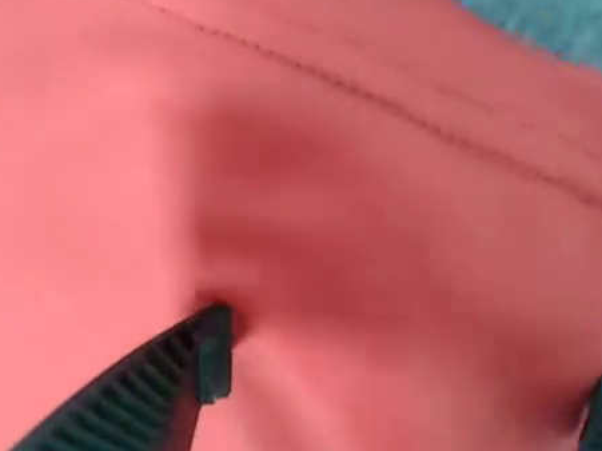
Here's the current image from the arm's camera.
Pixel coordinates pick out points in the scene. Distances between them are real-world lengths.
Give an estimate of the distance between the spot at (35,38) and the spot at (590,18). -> roughly 10.7 cm
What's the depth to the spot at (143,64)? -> 11.2 cm or so.
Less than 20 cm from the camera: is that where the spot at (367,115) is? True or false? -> True
